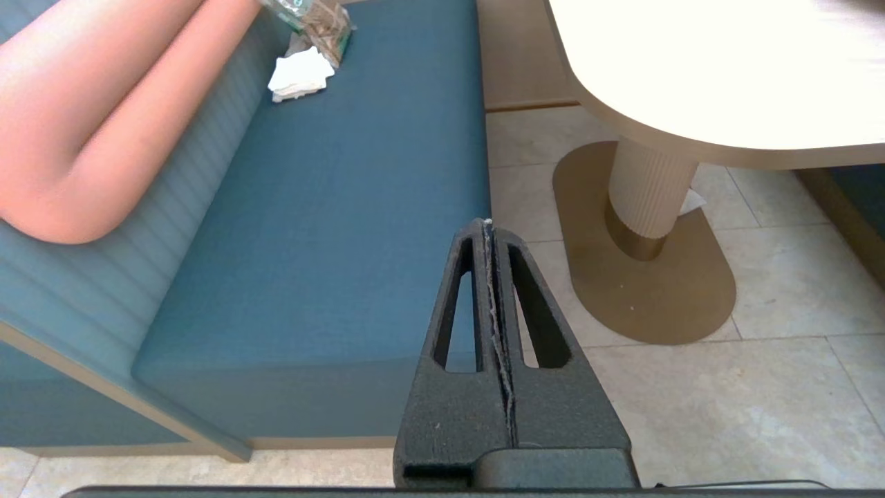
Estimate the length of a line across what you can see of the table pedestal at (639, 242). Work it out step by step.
True size ~ 39.0 cm
Edges: (567, 257), (710, 229)
Size in the image = sqrt((710 - 567)**2 + (257 - 229)**2) = 146 px
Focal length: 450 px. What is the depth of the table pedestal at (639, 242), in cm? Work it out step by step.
Distance = focal length * true size / size in the image = 450 * 39.0 / 146 = 120.2 cm
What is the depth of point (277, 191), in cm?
83.8
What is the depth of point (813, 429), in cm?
89.1
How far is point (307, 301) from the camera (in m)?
0.666
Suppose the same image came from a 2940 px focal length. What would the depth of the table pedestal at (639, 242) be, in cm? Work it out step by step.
Distance = focal length * true size / size in the image = 2940 * 39.0 / 146 = 785.3 cm
